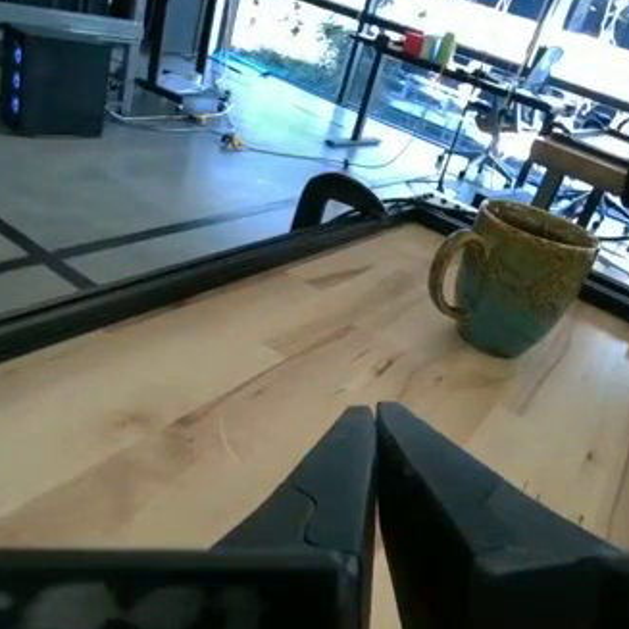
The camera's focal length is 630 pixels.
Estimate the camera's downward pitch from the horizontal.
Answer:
Around 28°.
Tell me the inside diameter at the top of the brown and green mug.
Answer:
Around 9.0 cm.
